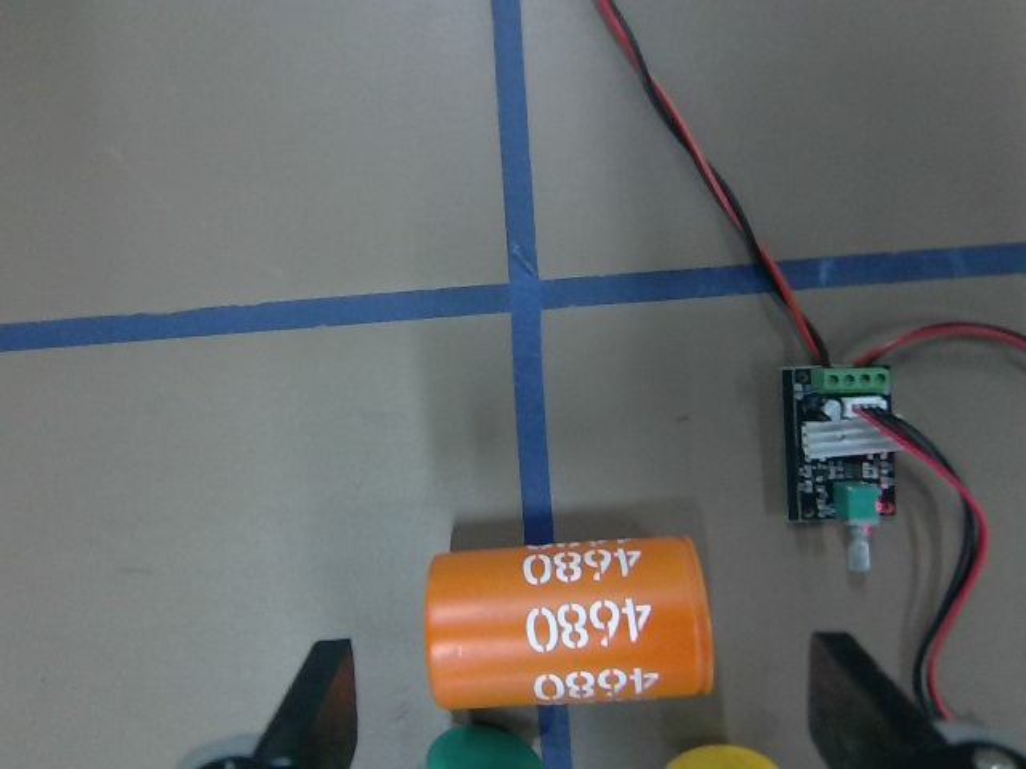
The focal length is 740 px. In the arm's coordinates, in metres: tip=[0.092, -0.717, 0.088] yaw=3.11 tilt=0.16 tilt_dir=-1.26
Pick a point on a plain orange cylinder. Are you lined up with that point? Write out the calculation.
Plain orange cylinder: at (600, 620)
Where the gripper would land: (573, 597)
Error right in the image ~ 0.007 m
Error up in the image ~ -0.007 m
Image right, in the arm's axes = (cos(yaw), sin(yaw)) = (cos(3.11), sin(3.11)) = (-1.000, 0.032)
Image up, in the arm's axes = (-sin(yaw), cos(yaw)) = (-0.032, -1.000)
Move = error right * image right + error up * image up = 0.007 * (-1.000, 0.032) + (-0.007) * (-0.032, -1.000) = (-0.007, 0.007) m
Goal = tip + move = (0.092, -0.717) + (-0.007, 0.007) = (0.085, -0.710) m
Length of the move = sqrt((-0.007)**2 + 0.007**2) = 0.010 m
Lined up (within 0.02 m)? 0.010 < 0.02, so yes
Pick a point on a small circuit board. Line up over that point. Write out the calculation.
Small circuit board: at (839, 455)
Where the gripper would land: (573, 597)
Error right in the image ~ 0.085 m
Error up in the image ~ 0.037 m
Image right, in the arm's axes = (cos(yaw), sin(yaw)) = (cos(3.11), sin(3.11)) = (-1.000, 0.032)
Image up, in the arm's axes = (-sin(yaw), cos(yaw)) = (-0.032, -1.000)
Move = error right * image right + error up * image up = 0.085 * (-1.000, 0.032) + 0.037 * (-0.032, -1.000) = (-0.086, -0.034) m
Goal = tip + move = (0.092, -0.717) + (-0.086, -0.034) = (0.006, -0.751) m
Length of the move = sqrt((-0.086)**2 + (-0.034)**2) = 0.092 m
Lined up before the move (within 0.02 m)? 0.092 >= 0.02, so no
